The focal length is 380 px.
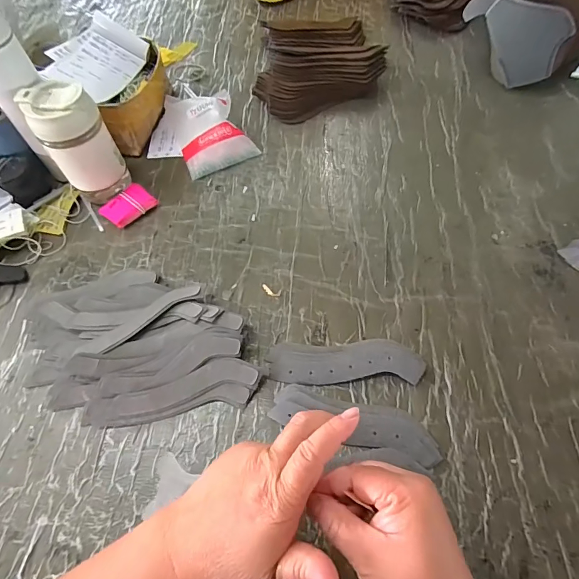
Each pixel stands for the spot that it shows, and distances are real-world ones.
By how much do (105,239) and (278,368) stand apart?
1.051ft

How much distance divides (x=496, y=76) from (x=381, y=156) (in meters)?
0.289

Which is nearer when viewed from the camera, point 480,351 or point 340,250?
point 480,351

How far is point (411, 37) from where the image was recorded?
758 millimetres

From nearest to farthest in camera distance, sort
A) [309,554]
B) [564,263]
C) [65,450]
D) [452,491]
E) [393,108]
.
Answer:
1. [309,554]
2. [452,491]
3. [65,450]
4. [564,263]
5. [393,108]

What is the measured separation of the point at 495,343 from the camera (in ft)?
1.433

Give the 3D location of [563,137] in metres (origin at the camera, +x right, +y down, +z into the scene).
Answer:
(0.434, -0.241, 0.598)

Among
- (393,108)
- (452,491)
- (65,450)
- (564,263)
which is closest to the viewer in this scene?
(452,491)

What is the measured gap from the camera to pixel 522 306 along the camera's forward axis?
45.8 centimetres

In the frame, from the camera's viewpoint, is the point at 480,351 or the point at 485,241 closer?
the point at 480,351

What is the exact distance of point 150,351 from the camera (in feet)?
1.394

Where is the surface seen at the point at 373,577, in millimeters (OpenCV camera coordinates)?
(49, 169, 221)

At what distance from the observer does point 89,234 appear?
547 mm

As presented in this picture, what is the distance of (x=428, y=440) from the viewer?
380 mm

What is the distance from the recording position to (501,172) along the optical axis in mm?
570

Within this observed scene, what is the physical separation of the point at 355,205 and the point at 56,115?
1.312 feet

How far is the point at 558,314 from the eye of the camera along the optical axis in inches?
17.71

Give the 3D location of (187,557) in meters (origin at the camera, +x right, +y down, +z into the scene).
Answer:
(-0.064, 0.169, 0.238)

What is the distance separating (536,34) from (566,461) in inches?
26.17

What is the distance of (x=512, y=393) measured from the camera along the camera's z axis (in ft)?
1.332

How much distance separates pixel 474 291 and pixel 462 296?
0.018 m

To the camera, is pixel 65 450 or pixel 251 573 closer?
pixel 251 573

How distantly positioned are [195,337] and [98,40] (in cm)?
54.3
